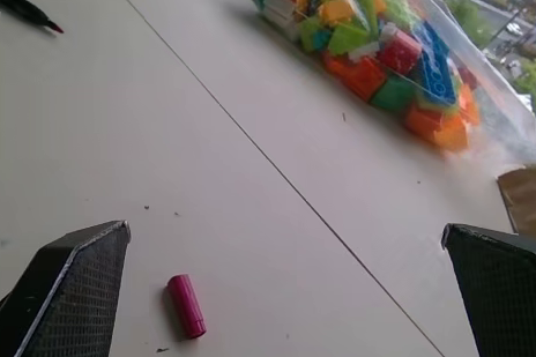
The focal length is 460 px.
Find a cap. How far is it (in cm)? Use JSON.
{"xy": [186, 306], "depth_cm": 22.2}
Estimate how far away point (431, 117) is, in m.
0.477
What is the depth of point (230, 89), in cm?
39.7
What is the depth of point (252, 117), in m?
0.384
